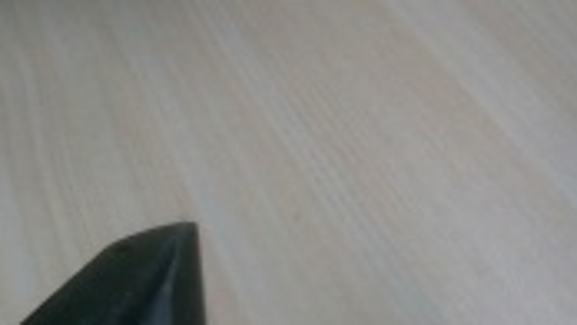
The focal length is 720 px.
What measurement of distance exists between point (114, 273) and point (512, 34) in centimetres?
16.3

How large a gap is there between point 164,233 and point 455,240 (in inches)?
3.70

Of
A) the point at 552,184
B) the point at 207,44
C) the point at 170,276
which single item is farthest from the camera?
the point at 207,44

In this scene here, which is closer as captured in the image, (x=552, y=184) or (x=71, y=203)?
(x=552, y=184)

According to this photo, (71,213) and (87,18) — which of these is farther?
(87,18)

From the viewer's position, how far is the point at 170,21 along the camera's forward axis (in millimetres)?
254

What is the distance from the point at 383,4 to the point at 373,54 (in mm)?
23

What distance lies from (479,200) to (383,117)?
40 mm

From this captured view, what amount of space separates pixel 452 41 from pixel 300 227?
0.078m

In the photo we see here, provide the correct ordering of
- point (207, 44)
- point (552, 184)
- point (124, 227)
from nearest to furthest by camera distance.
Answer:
point (552, 184)
point (124, 227)
point (207, 44)

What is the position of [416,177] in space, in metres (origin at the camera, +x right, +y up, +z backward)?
(0.033, -0.004, -0.185)

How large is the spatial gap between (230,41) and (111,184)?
62 mm

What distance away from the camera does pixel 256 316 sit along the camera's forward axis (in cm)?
17.0

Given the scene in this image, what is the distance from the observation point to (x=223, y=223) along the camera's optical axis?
19.1 cm

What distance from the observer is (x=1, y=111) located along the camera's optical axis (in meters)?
0.242

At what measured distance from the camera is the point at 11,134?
23.3 cm

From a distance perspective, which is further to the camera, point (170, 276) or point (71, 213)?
point (71, 213)

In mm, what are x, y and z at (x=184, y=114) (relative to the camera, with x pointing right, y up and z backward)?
(-30, 14, -222)

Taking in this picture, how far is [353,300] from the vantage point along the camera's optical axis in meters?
0.166

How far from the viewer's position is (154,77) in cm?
23.6

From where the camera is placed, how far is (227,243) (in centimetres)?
18.6

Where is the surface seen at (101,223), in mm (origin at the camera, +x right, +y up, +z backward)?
(-49, -17, -201)

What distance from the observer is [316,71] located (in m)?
0.221
